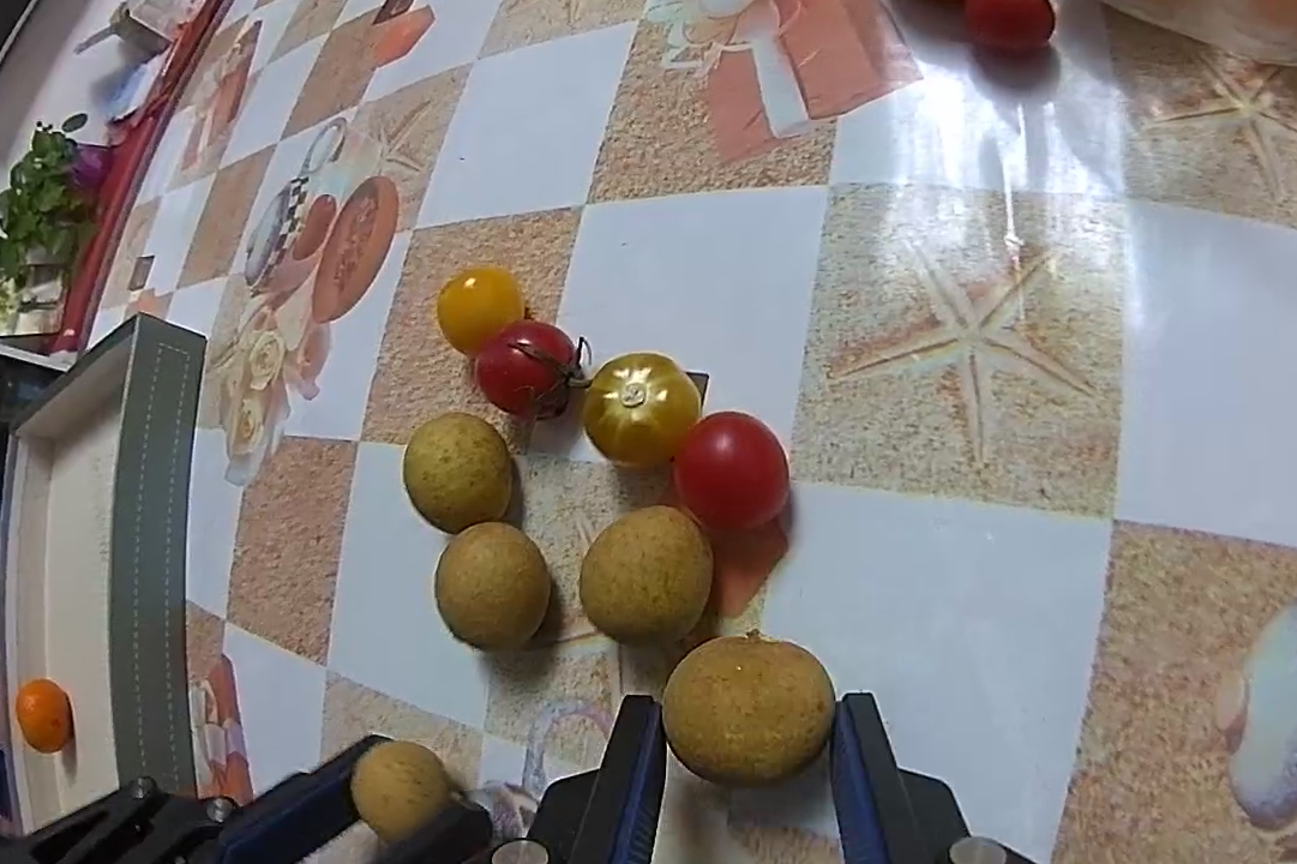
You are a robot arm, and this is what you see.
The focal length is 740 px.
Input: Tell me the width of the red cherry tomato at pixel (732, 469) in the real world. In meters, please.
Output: 0.021
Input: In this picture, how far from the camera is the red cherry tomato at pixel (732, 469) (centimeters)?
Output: 13.0
